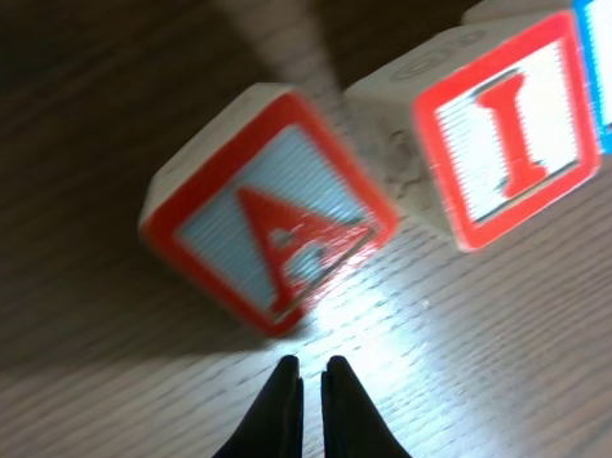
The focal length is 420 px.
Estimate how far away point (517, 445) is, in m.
0.147
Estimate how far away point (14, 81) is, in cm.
7.1
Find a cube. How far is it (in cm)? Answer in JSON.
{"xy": [270, 217], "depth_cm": 6.1}
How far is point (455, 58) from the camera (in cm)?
6.8
